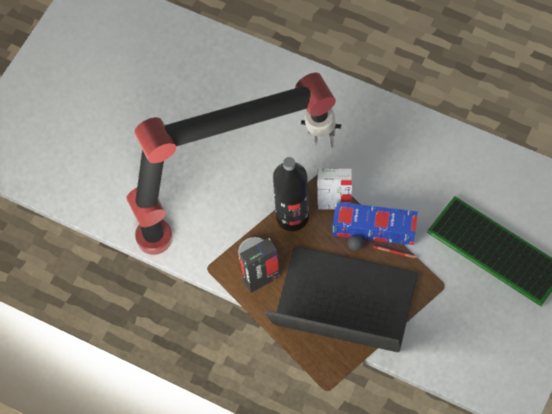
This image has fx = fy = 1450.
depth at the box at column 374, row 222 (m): 3.80
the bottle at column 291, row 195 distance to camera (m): 3.67
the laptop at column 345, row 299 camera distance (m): 3.76
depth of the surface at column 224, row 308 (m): 4.53
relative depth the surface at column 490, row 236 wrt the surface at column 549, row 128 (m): -0.94
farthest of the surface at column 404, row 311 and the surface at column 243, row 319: surface at column 243, row 319
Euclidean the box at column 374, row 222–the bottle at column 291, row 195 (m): 0.26
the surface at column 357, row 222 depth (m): 3.80
